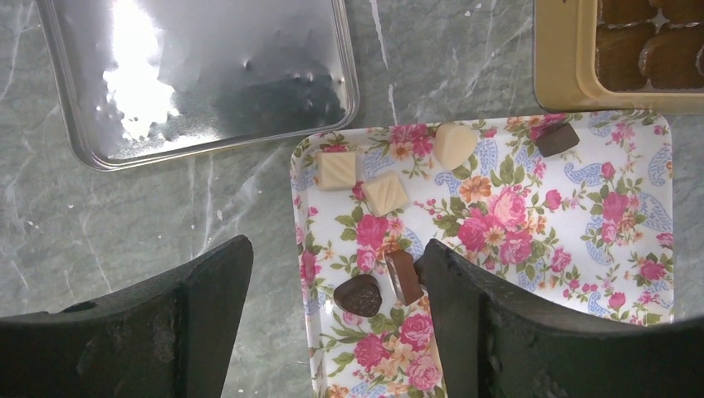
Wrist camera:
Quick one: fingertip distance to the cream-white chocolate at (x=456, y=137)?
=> About 13.6 centimetres
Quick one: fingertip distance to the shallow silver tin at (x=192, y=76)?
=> About 16.9 centimetres
